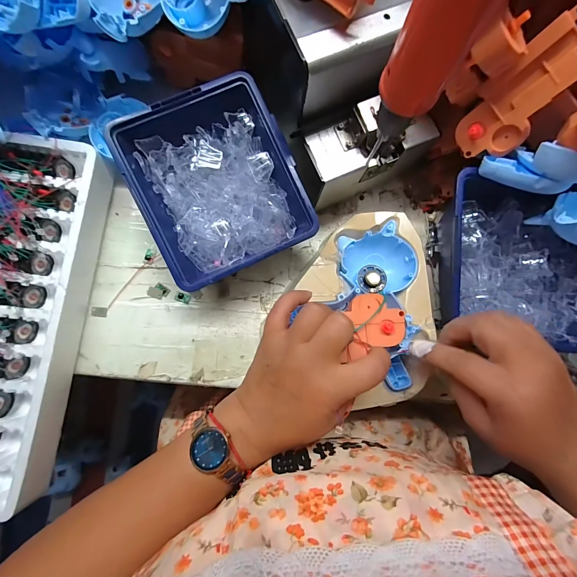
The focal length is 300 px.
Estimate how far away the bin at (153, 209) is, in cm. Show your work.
Opposite edges: (175, 94), (257, 262)
Physical span ≈ 18.7 cm
Apparent span = sqrt((257 - 175)^2 + (262 - 94)^2) = 187 px
Distance = focal length * physical span / apparent span = 300 * 18.7 / 187 = 30.0 cm
